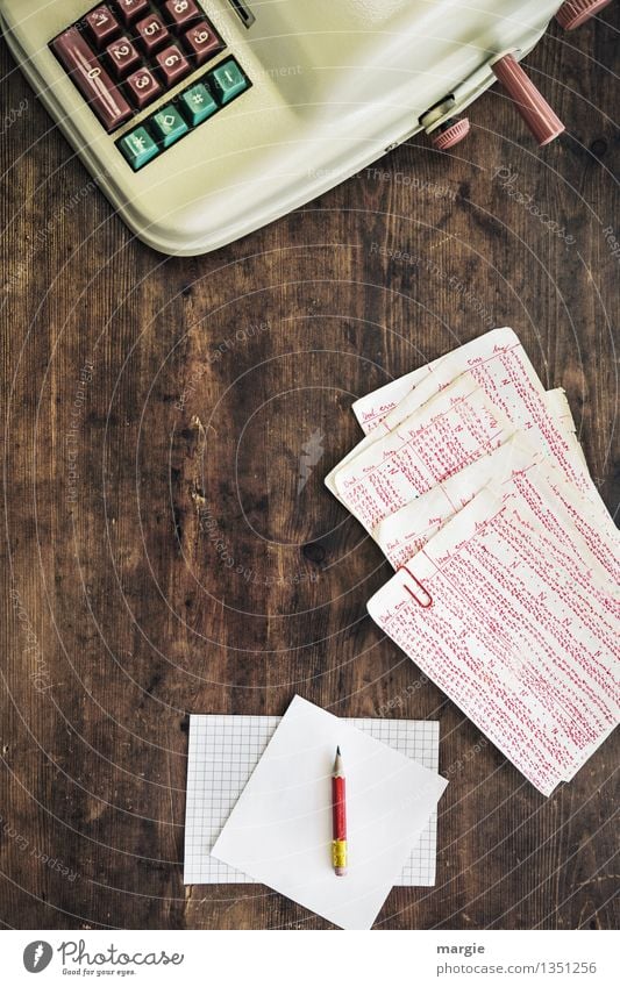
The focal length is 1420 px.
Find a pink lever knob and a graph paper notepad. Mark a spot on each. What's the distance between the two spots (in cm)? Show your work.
Pink lever knob: pixel (528, 100), depth ≈ 74.2 cm
Graph paper notepad: pixel (240, 759), depth ≈ 81.8 cm
Difference across the image ≈ 39.0 cm
Depth difference = 81.8 - 74.2 = 7.6 cm
Straight-line distance = √(difference across the image² + depth difference²) = √(39.0² + 7.6²) = 39.7 cm
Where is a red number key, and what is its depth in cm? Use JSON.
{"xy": [91, 79], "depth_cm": 73.4}
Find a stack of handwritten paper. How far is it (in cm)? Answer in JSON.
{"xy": [493, 552], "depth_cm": 83.1}
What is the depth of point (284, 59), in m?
0.717
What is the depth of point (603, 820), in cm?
84.0
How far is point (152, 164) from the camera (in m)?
0.744
